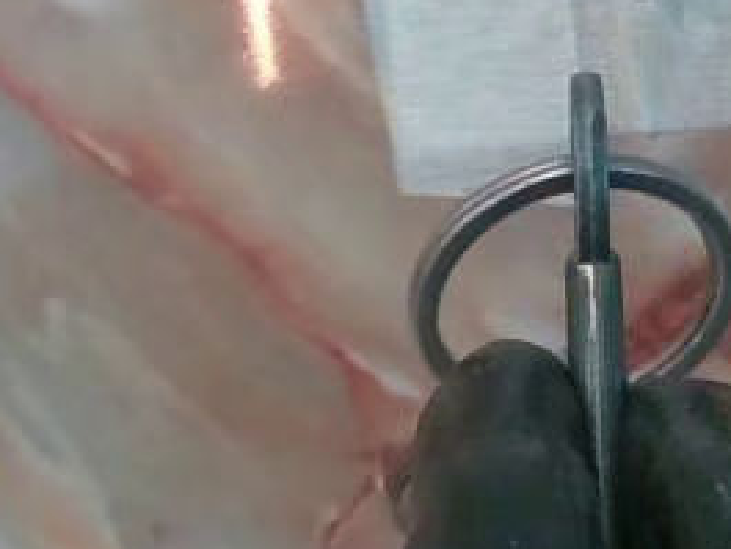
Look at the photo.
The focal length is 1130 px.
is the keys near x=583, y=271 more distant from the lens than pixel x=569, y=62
nope
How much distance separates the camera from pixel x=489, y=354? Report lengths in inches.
4.0 in
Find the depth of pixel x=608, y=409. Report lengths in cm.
9.3 cm
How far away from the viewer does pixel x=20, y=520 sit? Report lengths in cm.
29.7 cm
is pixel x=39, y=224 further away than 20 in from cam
nope
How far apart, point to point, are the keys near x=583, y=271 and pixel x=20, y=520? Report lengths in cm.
22.8 cm
